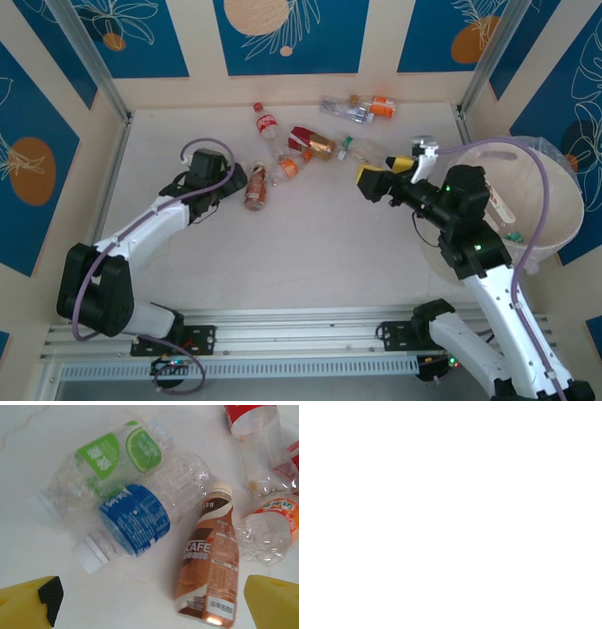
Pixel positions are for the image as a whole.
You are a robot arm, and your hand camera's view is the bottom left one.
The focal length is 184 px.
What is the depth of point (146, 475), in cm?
18.8
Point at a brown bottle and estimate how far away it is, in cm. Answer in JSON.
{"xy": [208, 564], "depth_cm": 17.5}
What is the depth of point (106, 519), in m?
0.16
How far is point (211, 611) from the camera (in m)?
0.16
